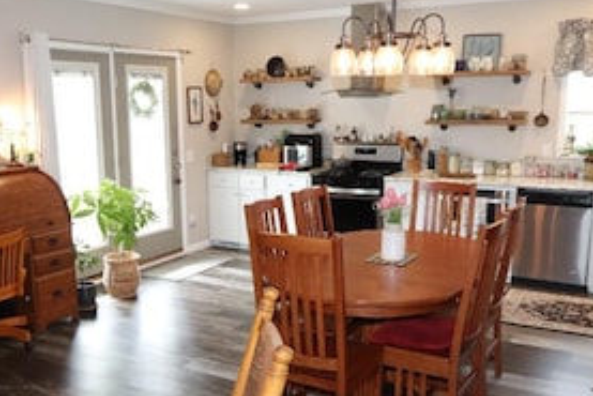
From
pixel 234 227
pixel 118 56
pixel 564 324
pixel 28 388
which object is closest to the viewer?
pixel 28 388

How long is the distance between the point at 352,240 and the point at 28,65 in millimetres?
2815

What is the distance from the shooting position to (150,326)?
4467mm

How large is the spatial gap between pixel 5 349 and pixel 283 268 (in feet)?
7.95

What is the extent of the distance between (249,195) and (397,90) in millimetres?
1850

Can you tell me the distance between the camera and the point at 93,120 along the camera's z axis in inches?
214

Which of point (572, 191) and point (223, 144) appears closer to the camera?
point (572, 191)

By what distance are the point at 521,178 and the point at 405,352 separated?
332 cm

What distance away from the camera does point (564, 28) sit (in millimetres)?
5698

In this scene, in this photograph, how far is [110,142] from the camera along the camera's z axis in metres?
5.60

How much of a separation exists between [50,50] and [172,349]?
258 cm

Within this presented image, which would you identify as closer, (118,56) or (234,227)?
(118,56)

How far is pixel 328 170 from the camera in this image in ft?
21.2

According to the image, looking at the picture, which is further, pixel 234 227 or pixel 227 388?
pixel 234 227

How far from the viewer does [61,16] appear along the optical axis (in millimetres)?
5028

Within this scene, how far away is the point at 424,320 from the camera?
10.5ft

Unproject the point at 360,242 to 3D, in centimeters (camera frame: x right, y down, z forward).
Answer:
(37, 27, 376)

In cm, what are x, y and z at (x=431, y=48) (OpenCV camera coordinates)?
(70, -79, 341)

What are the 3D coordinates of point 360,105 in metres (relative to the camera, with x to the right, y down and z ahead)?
(0.65, -0.96, 6.70)

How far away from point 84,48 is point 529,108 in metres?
3.99

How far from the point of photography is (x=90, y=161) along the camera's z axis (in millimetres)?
5464

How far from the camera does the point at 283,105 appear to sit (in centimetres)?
709

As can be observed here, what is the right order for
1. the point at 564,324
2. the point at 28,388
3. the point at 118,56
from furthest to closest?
the point at 118,56 > the point at 564,324 > the point at 28,388
